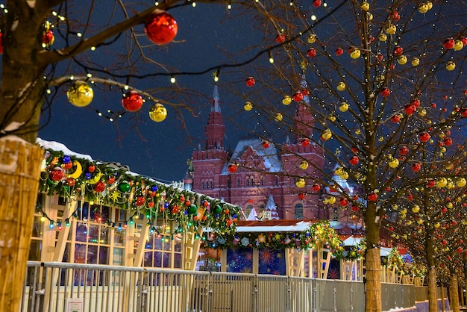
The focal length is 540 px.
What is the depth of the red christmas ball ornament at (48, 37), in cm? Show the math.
Endpoints: (48, 29), (48, 46)
Physical span ≈ 12.9 cm
Span in pixels = 46 − 29 = 17 px
Depth = focal length × physical span ÷ span in pixels = 540 × 12.9 ÷ 17 = 409.8 cm
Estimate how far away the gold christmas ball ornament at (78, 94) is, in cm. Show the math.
Endpoints: (66, 94), (94, 94)
Physical span ≈ 17.0 cm
Span in pixels = 94 − 66 = 28 px
Depth = focal length × physical span ÷ span in pixels = 540 × 17.0 ÷ 28 = 327.9 cm
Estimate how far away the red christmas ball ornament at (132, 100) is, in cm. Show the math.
Endpoints: (121, 101), (143, 101)
Physical span ≈ 14.6 cm
Span in pixels = 143 − 121 = 22 px
Depth = focal length × physical span ÷ span in pixels = 540 × 14.6 ÷ 22 = 358.4 cm
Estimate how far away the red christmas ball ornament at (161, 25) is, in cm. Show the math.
Endpoints: (161, 10), (161, 45)
Physical span ≈ 19.5 cm
Span in pixels = 45 − 10 = 35 px
Depth = focal length × physical span ÷ span in pixels = 540 × 19.5 ÷ 35 = 300.9 cm
